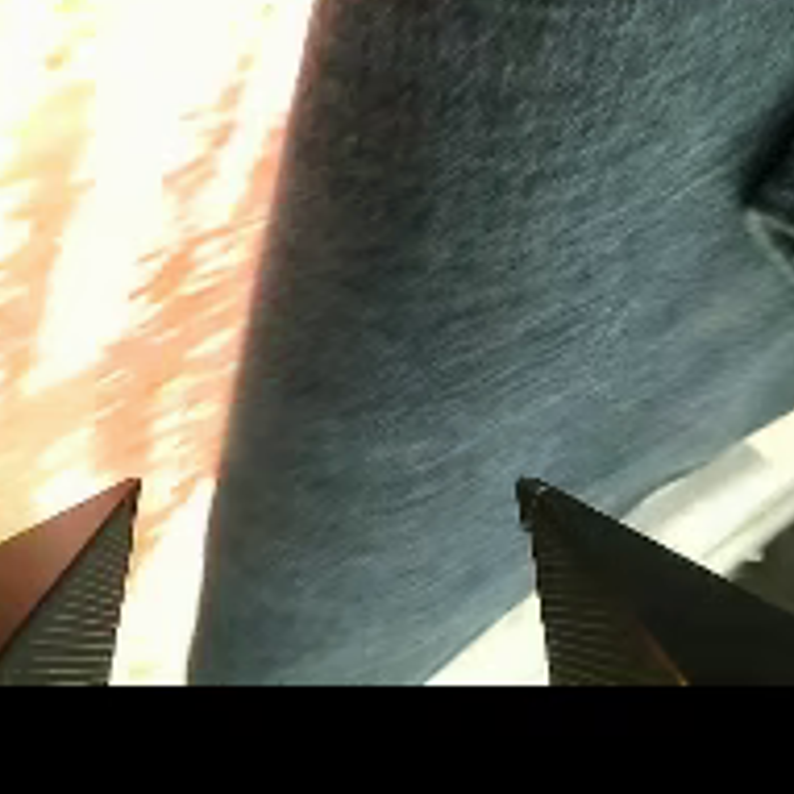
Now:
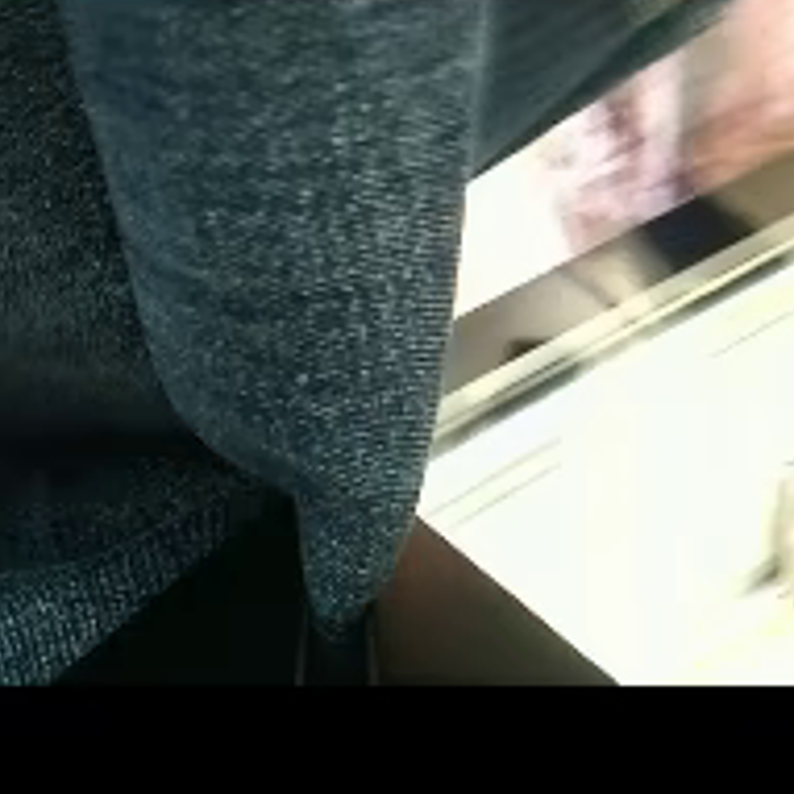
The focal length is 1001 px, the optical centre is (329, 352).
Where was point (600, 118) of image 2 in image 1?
[788, 330]
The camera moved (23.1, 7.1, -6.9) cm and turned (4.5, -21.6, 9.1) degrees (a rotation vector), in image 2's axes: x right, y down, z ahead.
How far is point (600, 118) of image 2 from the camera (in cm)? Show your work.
Match in image 1: (788, 330)
Lens distortion: small
Corrected for the turn = (788, 330) rotated by (-4.5, 21.6, -9.1) degrees = (1364, 284)
Shift in x = 1364 - 600 = 764 px
Pixels from centre = 1364 - 329 = 1035 px
Depth = (focal length * move right - pixels from centre * move ahead) / shift = (1001 * 23.1 - 1035 * (-6.9)) / 764 = (23123.1 - (-7141.5)) / 764 = 30264.6 / 764 = 39.6 cm
